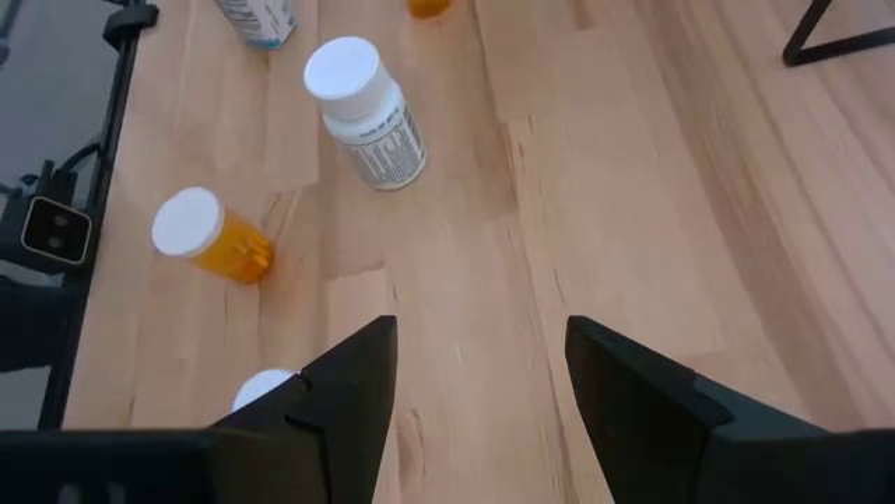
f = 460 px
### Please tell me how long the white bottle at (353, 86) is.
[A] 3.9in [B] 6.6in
[A]

